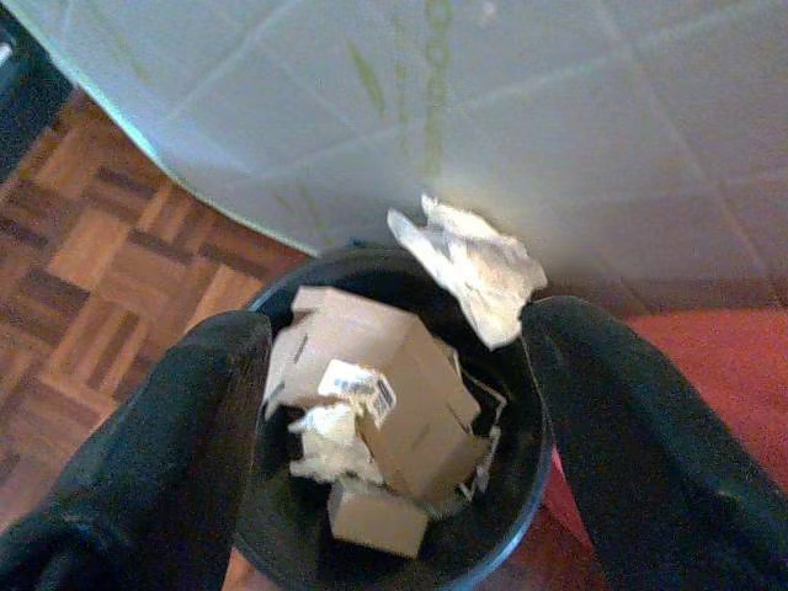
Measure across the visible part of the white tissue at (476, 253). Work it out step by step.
Actual size ≈ 6.8 cm
Edge pixels: (440, 285), (500, 234)
Apparent size = √((500 − 440)² + (285 − 234)²) = 79 px
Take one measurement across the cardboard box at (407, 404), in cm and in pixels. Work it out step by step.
Actual size ≈ 22.9 cm
Edge pixels: (294, 314), (476, 460)
Apparent size = √((476 − 294)² + (460 − 314)²) = 233 px
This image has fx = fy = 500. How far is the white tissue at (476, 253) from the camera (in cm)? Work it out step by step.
Distance from the camera = focal length × actual size ÷ apparent size = 500 × 6.8 ÷ 79 = 43.0 cm
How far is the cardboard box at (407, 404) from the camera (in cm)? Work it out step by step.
Distance from the camera = focal length × actual size ÷ apparent size = 500 × 22.9 ÷ 233 = 49.1 cm
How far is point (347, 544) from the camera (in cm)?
48.9
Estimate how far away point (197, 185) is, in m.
0.726
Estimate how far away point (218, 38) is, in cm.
35.5
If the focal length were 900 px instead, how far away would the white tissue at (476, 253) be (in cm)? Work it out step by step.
Distance from the camera = focal length × actual size ÷ apparent size = 900 × 6.8 ÷ 79 = 77.5 cm
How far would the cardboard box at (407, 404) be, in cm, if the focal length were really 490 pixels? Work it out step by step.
Distance from the camera = focal length × actual size ÷ apparent size = 490 × 22.9 ÷ 233 = 48.2 cm
